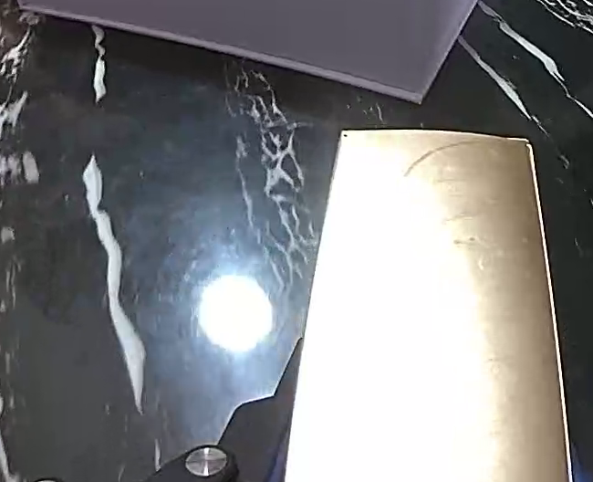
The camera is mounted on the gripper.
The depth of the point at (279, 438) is 8.7 centimeters.
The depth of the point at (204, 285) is 15.1 centimeters.
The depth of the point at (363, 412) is 8.3 centimeters.
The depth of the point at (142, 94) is 20.4 centimeters.
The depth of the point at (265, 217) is 16.4 centimeters.
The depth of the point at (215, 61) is 21.4 centimeters.
